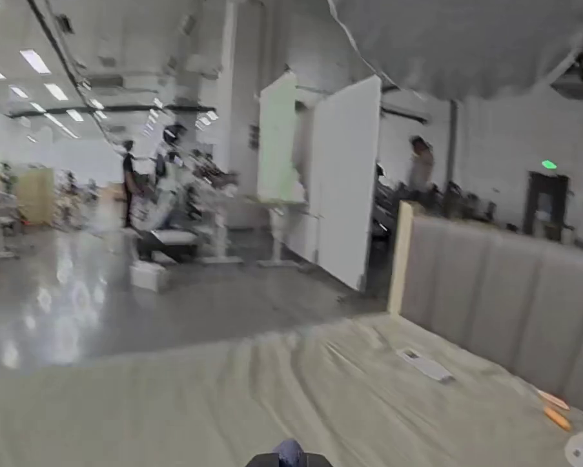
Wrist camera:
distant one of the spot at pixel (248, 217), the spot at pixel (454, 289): The spot at pixel (248, 217)
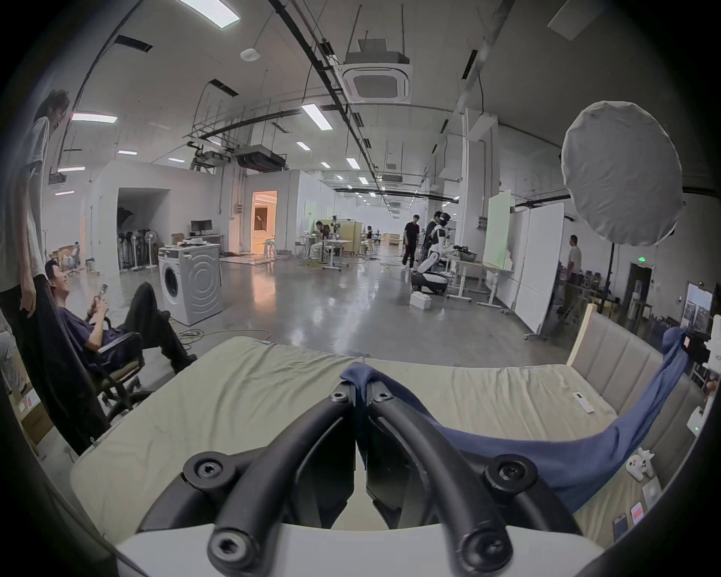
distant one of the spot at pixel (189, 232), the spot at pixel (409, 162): The spot at pixel (409, 162)
